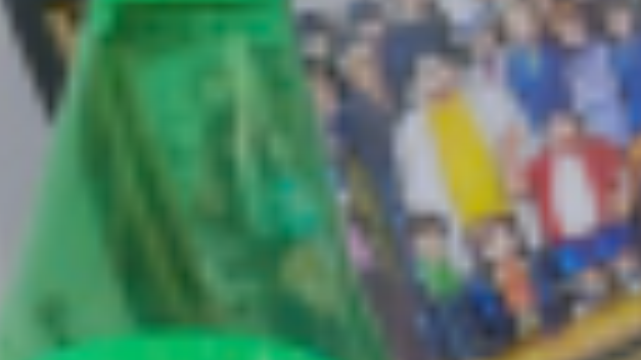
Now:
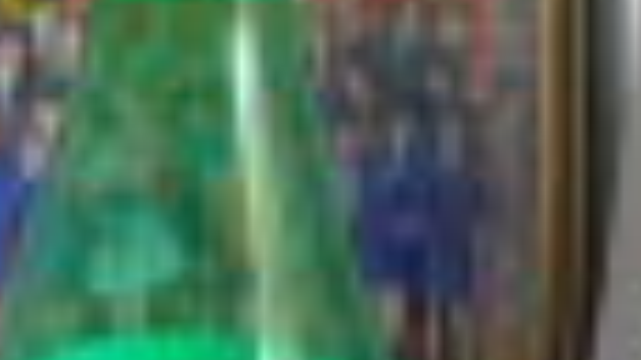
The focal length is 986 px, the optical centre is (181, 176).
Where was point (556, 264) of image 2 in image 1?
out of view
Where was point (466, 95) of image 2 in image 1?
out of view
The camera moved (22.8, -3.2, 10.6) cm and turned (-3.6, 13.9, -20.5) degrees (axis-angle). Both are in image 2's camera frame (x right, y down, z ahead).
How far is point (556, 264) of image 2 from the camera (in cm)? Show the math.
Same point in image 1: out of view, so can't triangulate
Depth by eye ~ 47.2 cm
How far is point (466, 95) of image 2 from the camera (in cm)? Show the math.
Same point in image 1: out of view, so can't triangulate
Depth by eye ~ 46.6 cm
